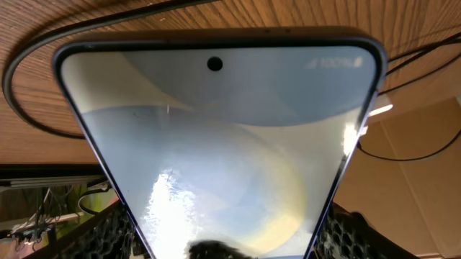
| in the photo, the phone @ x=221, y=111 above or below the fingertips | Above |
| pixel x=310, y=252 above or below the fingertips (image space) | Below |
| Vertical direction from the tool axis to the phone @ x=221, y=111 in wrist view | Up |
